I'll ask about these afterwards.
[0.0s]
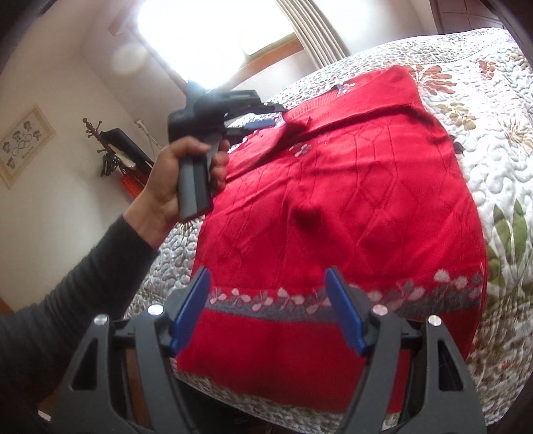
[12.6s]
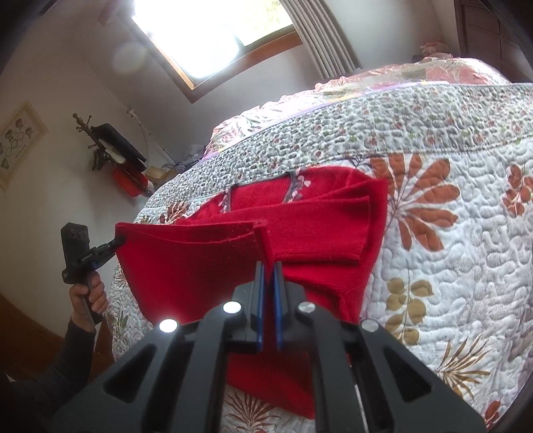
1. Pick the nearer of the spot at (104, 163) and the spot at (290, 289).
The spot at (290, 289).
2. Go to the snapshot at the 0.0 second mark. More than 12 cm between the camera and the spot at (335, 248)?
Yes.
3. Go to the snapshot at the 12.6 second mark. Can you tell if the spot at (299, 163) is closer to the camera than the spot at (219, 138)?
Yes.
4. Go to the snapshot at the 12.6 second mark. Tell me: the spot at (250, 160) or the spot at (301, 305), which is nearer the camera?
The spot at (301, 305).
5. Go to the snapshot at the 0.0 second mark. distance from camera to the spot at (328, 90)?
40 cm.
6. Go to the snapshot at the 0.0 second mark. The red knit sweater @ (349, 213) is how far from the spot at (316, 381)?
17 cm.
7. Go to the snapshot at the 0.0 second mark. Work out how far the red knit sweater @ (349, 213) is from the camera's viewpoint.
19 cm.
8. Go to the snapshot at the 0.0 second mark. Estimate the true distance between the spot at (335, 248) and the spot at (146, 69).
283 cm.
